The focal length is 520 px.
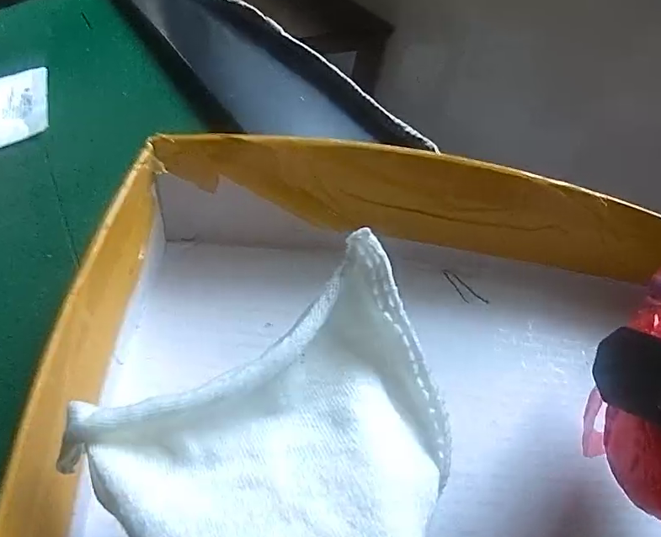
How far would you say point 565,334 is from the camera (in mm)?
184

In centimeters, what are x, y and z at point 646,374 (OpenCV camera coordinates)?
(7.2, 2.1, 10.1)

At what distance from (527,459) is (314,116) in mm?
191

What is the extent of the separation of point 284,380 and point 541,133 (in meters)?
0.96

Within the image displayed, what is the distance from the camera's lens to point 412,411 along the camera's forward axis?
0.09m

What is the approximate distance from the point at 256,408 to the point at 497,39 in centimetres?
102.3

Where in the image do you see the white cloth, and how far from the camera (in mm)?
(283,486), 79 mm

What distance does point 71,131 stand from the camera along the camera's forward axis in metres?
0.25

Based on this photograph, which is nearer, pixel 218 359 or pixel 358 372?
pixel 358 372

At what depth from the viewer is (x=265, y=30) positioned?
32.3cm

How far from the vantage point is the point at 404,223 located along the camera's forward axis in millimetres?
191

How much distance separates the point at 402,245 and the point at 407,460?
0.12m

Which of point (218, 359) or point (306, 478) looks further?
point (218, 359)

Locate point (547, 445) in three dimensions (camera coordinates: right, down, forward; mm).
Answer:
(73, 56, 154)

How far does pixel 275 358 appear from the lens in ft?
0.30

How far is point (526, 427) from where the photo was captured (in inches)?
6.23

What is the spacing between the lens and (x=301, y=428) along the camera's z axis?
3.38 inches

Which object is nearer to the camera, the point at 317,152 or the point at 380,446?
the point at 380,446
